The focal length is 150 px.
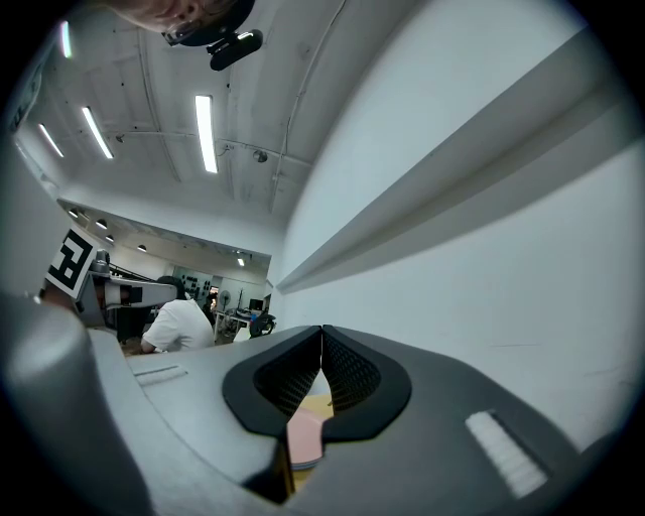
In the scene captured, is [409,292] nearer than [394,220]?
Yes

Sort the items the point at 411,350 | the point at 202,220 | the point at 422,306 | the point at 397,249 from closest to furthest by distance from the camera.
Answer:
the point at 411,350 → the point at 422,306 → the point at 397,249 → the point at 202,220

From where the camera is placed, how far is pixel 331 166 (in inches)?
42.80

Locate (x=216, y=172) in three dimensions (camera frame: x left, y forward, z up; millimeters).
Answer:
(1642, 1870, 1178)

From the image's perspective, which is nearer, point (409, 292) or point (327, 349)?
point (327, 349)

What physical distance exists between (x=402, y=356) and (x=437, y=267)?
420 mm

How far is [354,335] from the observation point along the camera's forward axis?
88 mm

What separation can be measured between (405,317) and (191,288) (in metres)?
6.687

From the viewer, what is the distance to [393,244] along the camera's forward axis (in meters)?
0.561

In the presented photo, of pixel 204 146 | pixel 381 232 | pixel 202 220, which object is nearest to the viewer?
pixel 381 232

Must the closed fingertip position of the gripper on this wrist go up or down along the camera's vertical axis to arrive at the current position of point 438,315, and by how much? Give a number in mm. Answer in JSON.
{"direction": "down", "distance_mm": 123}

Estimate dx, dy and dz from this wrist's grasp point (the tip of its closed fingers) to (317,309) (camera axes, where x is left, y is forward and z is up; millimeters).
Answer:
(39, 980, -394)

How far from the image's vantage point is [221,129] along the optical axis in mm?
1589

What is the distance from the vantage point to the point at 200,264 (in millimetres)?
4639

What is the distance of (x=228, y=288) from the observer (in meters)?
4.847

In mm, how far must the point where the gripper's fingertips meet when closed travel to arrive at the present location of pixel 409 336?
442

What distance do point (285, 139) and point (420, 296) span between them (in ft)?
6.937

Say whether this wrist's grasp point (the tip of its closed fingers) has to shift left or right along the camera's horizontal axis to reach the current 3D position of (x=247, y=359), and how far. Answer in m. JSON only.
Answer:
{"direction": "left", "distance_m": 0.030}

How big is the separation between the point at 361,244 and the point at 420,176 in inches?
17.71

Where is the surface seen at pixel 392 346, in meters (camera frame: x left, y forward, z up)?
(-0.038, 0.071, -0.053)

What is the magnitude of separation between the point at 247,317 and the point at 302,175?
3.000 meters

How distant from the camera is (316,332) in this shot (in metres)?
0.097

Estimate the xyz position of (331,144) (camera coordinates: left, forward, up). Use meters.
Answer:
(-0.067, 1.283, 1.015)

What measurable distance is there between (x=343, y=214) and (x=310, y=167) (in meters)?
1.777

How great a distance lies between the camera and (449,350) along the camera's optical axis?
268 millimetres

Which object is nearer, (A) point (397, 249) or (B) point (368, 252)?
(A) point (397, 249)

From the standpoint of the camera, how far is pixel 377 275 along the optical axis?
0.604 meters
